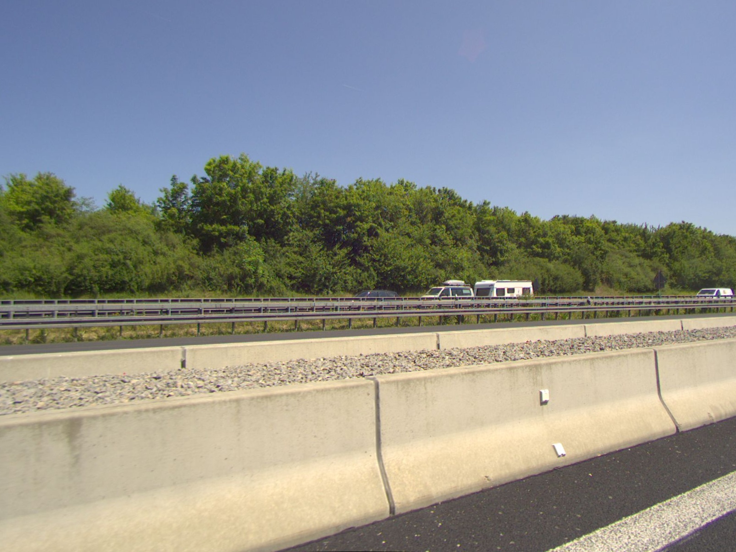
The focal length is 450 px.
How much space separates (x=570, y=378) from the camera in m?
4.13

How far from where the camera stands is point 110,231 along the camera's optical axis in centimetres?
3791

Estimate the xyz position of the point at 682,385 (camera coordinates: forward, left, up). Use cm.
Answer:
(515, -355, -119)

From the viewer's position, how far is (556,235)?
6765cm

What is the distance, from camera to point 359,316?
23255 millimetres

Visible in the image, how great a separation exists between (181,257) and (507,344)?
37.4 meters

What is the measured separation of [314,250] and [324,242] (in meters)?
3.70

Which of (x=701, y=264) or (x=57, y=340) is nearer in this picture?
(x=57, y=340)

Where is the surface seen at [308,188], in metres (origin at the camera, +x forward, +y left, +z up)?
(49.05, 6.41, 9.11)

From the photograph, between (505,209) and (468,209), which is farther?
(468,209)

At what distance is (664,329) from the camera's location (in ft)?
28.6

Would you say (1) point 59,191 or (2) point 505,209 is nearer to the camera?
(1) point 59,191

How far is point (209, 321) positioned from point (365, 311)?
6.84 m

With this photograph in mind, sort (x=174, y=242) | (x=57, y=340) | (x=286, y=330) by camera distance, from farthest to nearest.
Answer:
(x=174, y=242) > (x=286, y=330) > (x=57, y=340)

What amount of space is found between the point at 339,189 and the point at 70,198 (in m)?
24.5

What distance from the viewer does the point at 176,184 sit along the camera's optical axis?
43.6 m

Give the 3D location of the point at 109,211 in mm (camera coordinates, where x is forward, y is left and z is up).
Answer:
(41806, 23995, 5720)

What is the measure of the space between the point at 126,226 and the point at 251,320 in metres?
26.9

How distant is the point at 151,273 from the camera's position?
122 feet

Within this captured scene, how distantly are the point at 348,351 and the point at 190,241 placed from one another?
134 feet

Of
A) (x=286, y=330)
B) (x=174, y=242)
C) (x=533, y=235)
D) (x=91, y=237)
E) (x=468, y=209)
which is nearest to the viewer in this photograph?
(x=286, y=330)

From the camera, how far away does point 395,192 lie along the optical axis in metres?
55.6

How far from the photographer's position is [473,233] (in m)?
58.2
